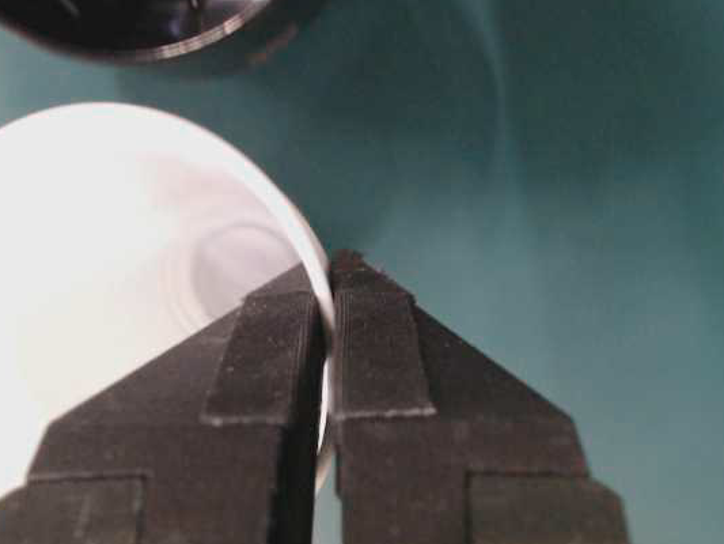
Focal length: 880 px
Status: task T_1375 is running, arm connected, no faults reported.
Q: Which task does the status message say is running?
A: The running task is T_1375.
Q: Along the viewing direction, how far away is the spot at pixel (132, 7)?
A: 21.2 centimetres
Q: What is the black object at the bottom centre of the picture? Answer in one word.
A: Gripper
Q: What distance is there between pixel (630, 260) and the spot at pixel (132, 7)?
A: 13.6 centimetres
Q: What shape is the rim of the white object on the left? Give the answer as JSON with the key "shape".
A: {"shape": "round"}
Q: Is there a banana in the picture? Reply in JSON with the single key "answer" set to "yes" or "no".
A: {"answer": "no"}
